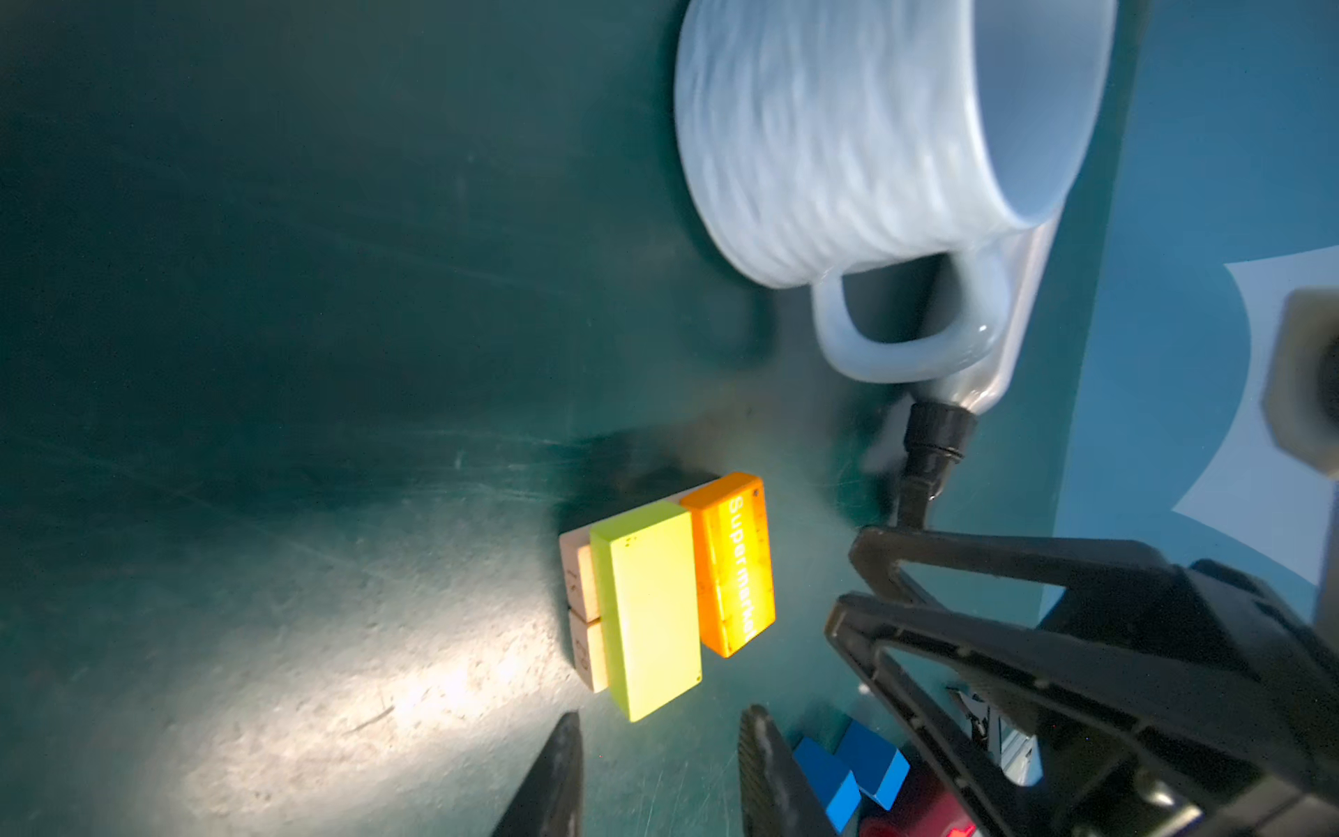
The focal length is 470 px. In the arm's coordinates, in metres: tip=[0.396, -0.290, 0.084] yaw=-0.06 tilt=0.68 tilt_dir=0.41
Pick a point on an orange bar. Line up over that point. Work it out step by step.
Orange bar: pixel (732, 547)
Where the gripper would land: (525, 597)
Offset right in the picture ≈ 0.062 m
Offset up in the picture ≈ 0.011 m
Picture right, in the arm's axes = (cos(yaw), sin(yaw)) = (cos(-0.06), sin(-0.06)) = (0.998, -0.060)
Picture up, in the arm's axes = (-sin(yaw), cos(yaw)) = (0.060, 0.998)
Move = offset right × picture right + offset up × picture up = 0.062 × (0.998, -0.060) + 0.011 × (0.060, 0.998) = (0.063, 0.007) m
New position = tip + move = (0.396, -0.290) + (0.063, 0.007) = (0.459, -0.283) m
Distance to move = √(0.063² + 0.007²) = 0.063 m
Lined up already (within 0.02 m)? 0.063 ≥ 0.02, so no
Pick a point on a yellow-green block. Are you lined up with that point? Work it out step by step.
Yellow-green block: pixel (639, 542)
Where the gripper would land: (525, 597)
Offset right in the picture ≈ 0.026 m
Offset up in the picture ≈ 0.019 m
Picture right, in the arm's axes = (cos(yaw), sin(yaw)) = (cos(-0.06), sin(-0.06)) = (0.998, -0.060)
Picture up, in the arm's axes = (-sin(yaw), cos(yaw)) = (0.060, 0.998)
Move = offset right × picture right + offset up × picture up = 0.026 × (0.998, -0.060) + 0.019 × (0.060, 0.998) = (0.027, 0.017) m
New position = tip + move = (0.396, -0.290) + (0.027, 0.017) = (0.423, -0.273) m
Distance to move = √(0.027² + 0.017²) = 0.032 m
Lined up (within 0.02 m)? 0.032 ≥ 0.02, so no
